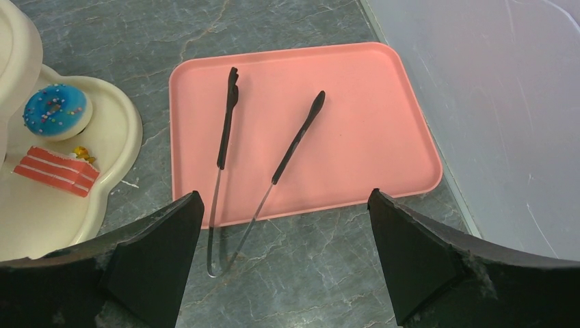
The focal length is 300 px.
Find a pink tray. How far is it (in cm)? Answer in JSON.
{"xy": [365, 150], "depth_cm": 35.7}
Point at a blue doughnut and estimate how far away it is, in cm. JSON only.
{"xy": [55, 107], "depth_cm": 32.4}
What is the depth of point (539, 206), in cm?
29.2
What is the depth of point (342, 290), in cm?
30.0
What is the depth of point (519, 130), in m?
0.294
